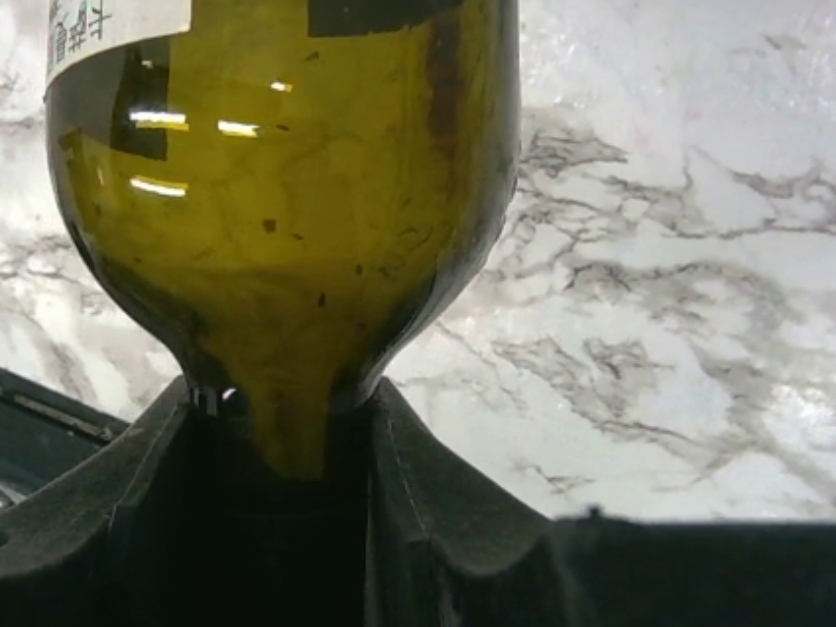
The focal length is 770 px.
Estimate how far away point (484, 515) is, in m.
0.078
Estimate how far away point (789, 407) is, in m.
0.299
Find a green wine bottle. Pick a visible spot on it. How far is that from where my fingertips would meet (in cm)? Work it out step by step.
Where the fingertips would meet: at (290, 388), depth ≈ 14.9 cm
Green wine bottle: at (282, 40), depth ≈ 9.3 cm
Forward = object depth − fingertip depth = 9.3 − 14.9 = -5.6 cm
Right of the fingertips ≈ 0.1 cm
Down from the fingertips ≈ -4.9 cm
Distance = √(forward² + right² + down²) = √((-5.6)² + 0.1² + (-4.9)²) = 7.4 cm
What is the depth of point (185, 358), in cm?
11.2
